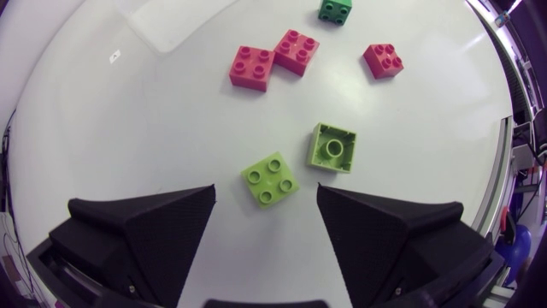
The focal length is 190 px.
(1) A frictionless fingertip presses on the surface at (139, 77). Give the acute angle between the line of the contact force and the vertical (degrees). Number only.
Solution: 0
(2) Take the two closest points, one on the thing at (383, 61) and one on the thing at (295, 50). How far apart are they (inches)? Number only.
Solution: 2.2
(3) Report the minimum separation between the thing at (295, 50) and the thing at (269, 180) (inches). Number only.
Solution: 2.8
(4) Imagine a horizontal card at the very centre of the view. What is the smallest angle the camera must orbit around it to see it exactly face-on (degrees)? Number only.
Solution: 6
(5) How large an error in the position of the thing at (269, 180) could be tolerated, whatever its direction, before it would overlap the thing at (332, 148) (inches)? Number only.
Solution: 0.5
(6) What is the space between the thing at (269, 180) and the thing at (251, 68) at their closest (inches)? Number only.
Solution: 2.0
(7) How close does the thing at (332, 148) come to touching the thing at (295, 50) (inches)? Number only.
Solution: 1.8
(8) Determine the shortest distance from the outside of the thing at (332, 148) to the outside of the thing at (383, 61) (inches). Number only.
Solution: 2.9
